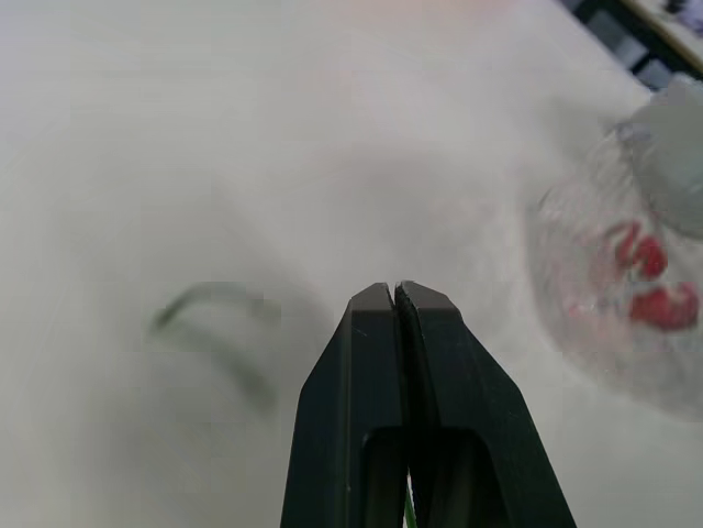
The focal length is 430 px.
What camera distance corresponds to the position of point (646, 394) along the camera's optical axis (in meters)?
0.25

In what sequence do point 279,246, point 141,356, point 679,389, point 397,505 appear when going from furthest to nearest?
point 679,389, point 279,246, point 141,356, point 397,505

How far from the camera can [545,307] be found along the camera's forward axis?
24.9 centimetres

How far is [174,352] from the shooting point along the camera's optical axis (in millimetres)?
138

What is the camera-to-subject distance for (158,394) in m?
0.13

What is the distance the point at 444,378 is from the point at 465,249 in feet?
0.61

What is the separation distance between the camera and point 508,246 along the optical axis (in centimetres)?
26.2

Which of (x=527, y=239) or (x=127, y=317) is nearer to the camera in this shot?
(x=127, y=317)

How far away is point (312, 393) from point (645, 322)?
29.1cm

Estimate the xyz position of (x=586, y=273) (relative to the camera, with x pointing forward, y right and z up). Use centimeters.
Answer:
(28.8, 15.1, -0.5)

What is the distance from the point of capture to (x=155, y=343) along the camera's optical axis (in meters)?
0.14

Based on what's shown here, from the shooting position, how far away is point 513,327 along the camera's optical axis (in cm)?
22.7

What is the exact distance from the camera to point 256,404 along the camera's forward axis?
14.1 centimetres

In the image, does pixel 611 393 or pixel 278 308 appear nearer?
pixel 278 308

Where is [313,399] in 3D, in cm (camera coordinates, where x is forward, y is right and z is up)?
(6.6, -0.6, -2.0)

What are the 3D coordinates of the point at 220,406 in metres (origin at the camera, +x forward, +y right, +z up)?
(0.136, -0.042, -0.044)

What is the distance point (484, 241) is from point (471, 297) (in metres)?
0.05

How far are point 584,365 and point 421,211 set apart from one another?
121 mm

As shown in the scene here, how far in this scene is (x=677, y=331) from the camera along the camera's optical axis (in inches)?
11.46

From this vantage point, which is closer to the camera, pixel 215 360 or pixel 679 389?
pixel 215 360

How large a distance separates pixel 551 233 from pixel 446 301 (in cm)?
24.4

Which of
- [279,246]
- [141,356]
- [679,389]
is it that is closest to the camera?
[141,356]
